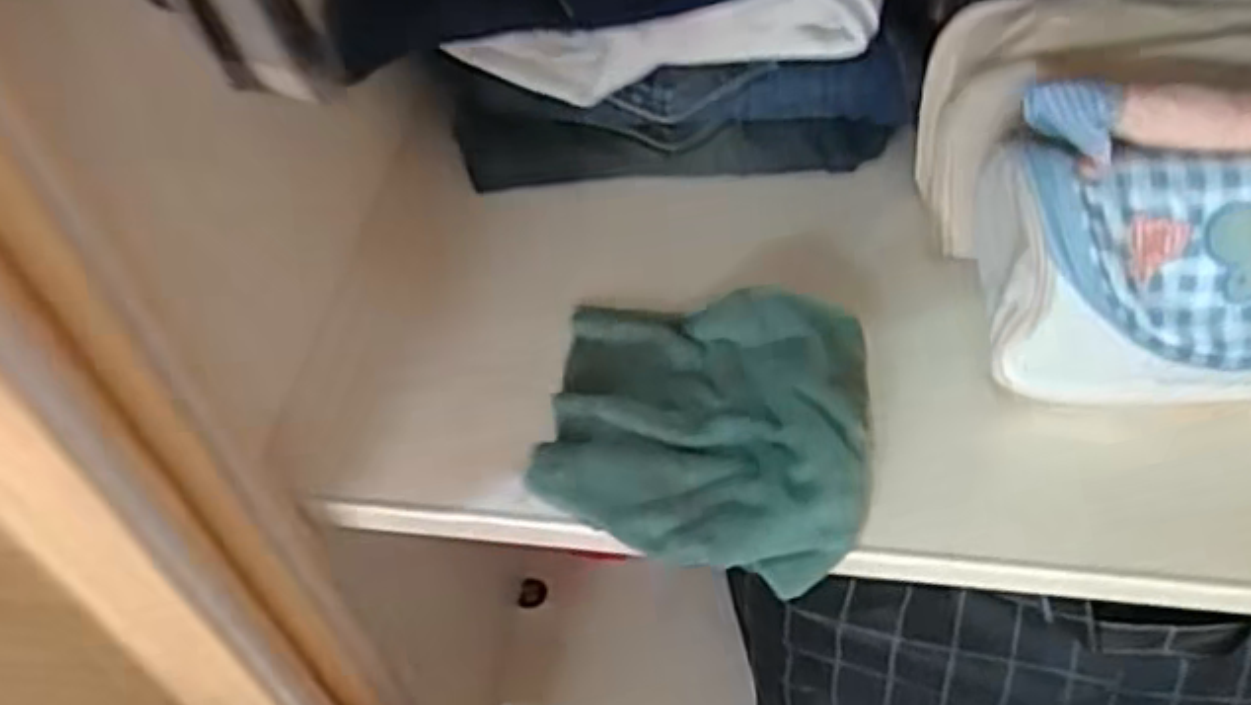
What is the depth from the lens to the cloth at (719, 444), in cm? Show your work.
Edge pixels: (526, 466), (871, 466)
Actual span across the line of sight ≈ 15.7 cm
Apparent span = 871 - 526 = 345 px
Focal length ≈ 1160 px
Depth = focal length × actual span / apparent span = 1160 × 15.7 / 345 = 52.8 cm
